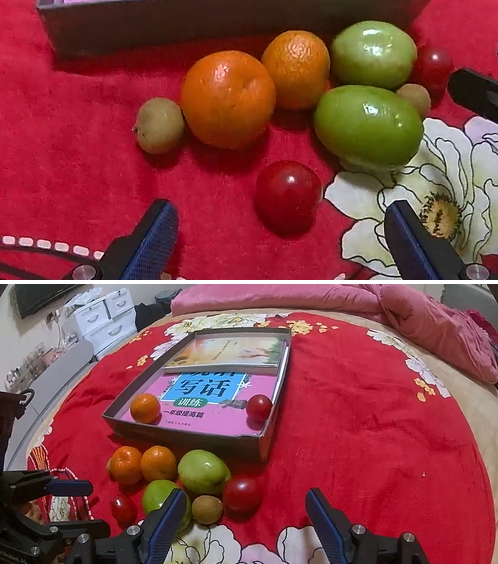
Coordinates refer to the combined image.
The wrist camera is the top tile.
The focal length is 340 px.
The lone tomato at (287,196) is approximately 2.7 centimetres in width.
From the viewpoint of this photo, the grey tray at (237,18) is 16.0 centimetres away.
